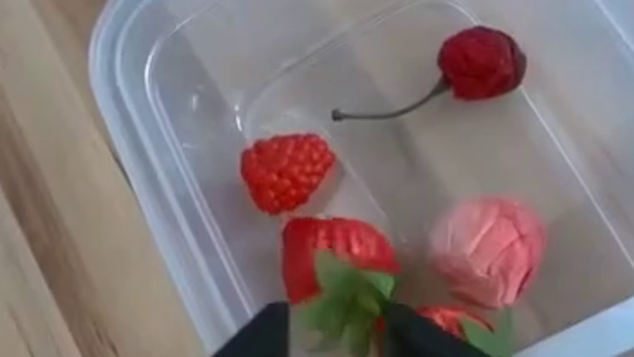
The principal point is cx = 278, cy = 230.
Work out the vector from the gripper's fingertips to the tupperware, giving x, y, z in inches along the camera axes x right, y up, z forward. (-1.5, 2.7, 1.5)
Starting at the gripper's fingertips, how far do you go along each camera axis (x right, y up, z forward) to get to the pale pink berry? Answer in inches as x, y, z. (1.6, 0.5, 1.4)
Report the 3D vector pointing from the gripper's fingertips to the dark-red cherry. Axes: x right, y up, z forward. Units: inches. (1.7, 2.6, 1.8)
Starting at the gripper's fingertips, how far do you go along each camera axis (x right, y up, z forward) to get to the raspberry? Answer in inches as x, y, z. (-0.4, 1.4, 2.1)
